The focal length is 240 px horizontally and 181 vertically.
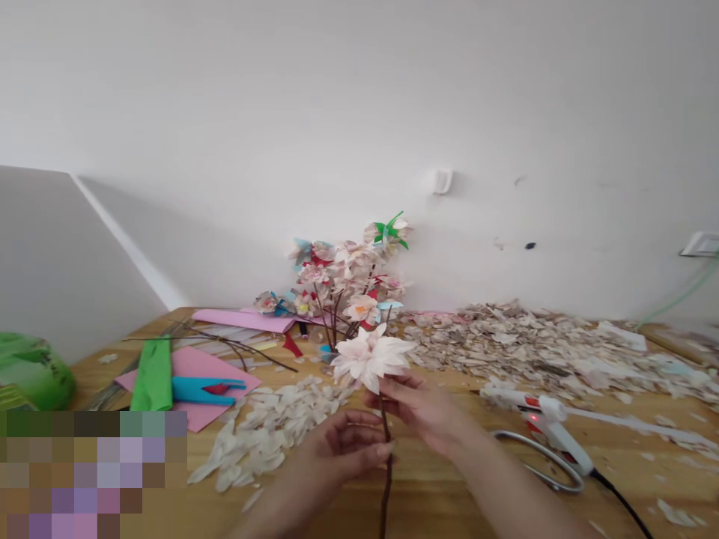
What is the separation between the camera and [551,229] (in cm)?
53.6

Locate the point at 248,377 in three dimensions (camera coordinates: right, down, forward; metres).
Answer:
(-0.188, 0.244, 0.407)

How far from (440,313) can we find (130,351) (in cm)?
68.0

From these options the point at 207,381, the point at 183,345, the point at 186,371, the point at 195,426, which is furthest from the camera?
the point at 183,345

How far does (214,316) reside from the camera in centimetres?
58.8

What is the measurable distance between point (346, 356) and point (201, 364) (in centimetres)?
33.9

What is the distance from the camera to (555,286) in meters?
0.598

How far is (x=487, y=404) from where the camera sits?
347 millimetres

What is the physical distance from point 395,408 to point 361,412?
1.83 inches

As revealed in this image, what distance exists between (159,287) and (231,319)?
0.814ft

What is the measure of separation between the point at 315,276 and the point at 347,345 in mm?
260

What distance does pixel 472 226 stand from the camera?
20.87 inches

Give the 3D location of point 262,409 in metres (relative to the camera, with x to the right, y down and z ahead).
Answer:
(-0.141, 0.270, 0.347)

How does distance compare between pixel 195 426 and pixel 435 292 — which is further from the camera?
pixel 435 292

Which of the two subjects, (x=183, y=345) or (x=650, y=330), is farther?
(x=650, y=330)

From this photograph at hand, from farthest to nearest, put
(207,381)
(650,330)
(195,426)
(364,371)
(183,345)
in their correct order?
(650,330), (183,345), (207,381), (195,426), (364,371)

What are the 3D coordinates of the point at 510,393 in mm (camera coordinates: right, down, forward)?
(206, 224, 322)

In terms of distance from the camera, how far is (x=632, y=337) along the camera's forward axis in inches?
22.08

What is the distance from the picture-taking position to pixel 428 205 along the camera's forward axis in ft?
1.687

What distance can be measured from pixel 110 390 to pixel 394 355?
1.549 ft

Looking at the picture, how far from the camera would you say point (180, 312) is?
2.063 feet

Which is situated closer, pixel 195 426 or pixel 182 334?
pixel 195 426

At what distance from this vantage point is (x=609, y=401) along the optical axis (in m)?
0.379
